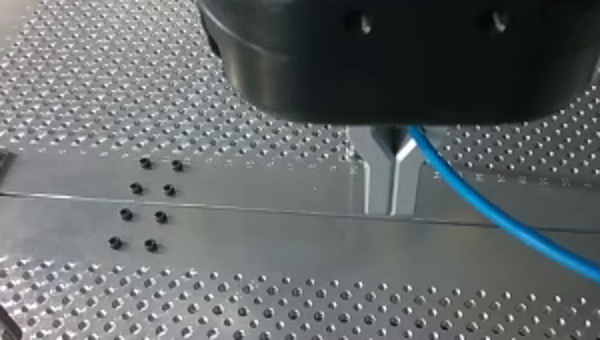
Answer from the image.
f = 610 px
Need the closer of the spot at pixel column 117, row 199 and the spot at pixel column 409, row 299 to the camera. Reply in plain English. Of the spot at pixel column 117, row 199 and the spot at pixel column 409, row 299, the one in front from the camera's view is the spot at pixel column 409, row 299.
For this image, determine the depth of the spot at pixel column 295, row 221. Reply in plain English. Looking through the camera, the spot at pixel column 295, row 221 is about 54.0 cm away.
100 cm: is the spot at pixel column 99, row 249 farther than that from the camera? Reply YES or NO. NO
